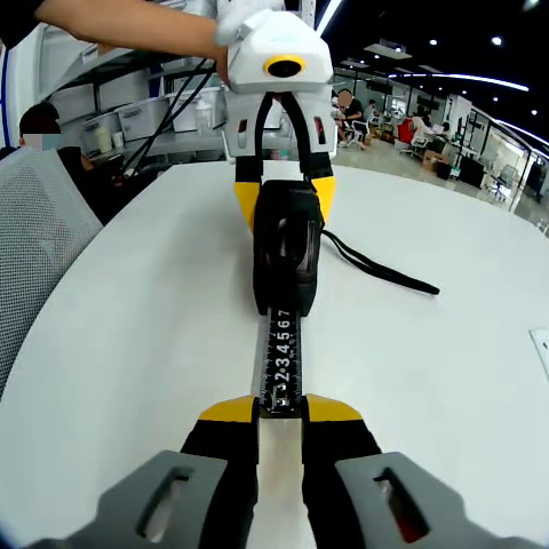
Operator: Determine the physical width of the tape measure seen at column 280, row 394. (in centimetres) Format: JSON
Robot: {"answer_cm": 2.1}
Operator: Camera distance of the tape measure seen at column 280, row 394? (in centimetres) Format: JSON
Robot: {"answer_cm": 11.9}
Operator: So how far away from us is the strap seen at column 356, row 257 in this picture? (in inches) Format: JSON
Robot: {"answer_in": 9.3}
